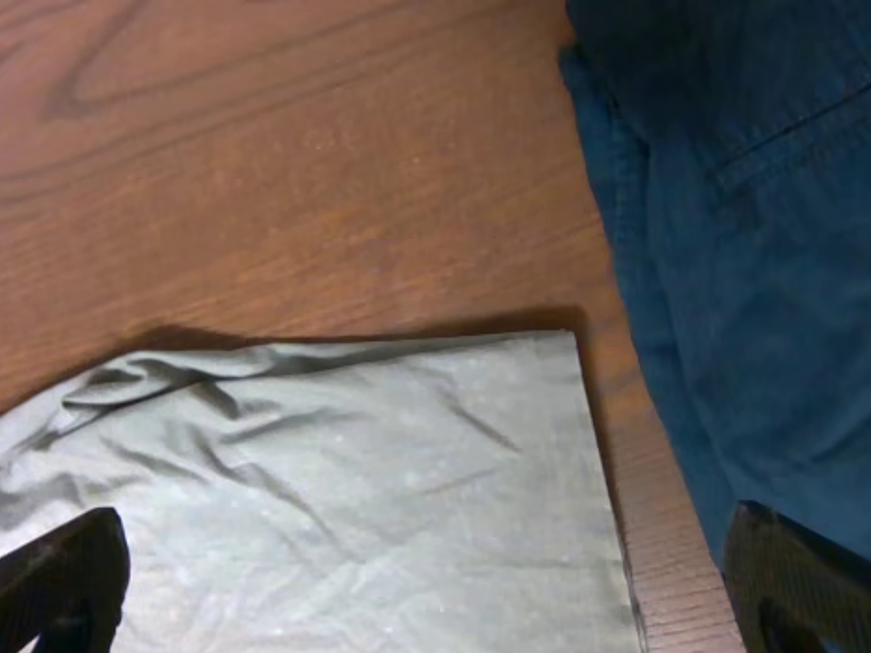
Query: From this vantage point, how far off is the navy blue shorts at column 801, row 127 in centimeters? Answer in a sentence.
Result: The navy blue shorts lie at roughly 23.0 cm from the camera.
Query: For the next grasp on the navy blue shorts, shift left or shift right? Answer in a sentence.
Result: To grasp the navy blue shorts, the jaws have to slide right.
